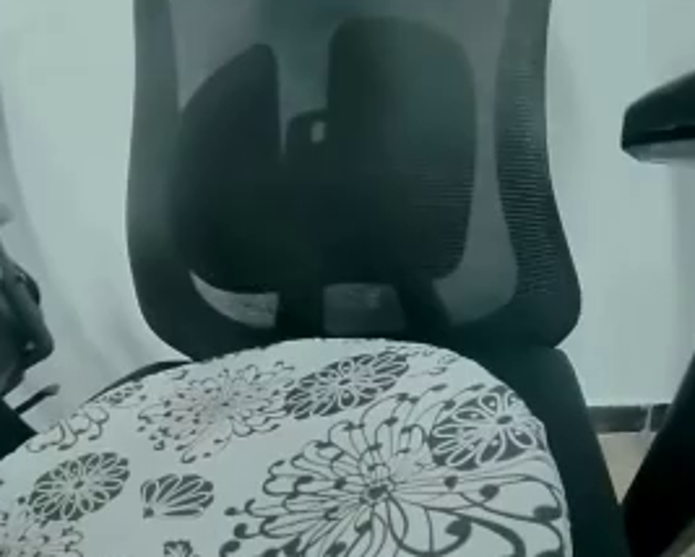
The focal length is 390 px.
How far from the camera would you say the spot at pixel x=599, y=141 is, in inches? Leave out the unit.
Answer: 21.5
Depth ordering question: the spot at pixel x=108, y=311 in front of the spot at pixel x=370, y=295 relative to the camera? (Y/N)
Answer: N
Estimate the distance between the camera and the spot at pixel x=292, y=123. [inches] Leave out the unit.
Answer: 15.5
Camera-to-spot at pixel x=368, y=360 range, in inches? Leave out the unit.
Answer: 11.3
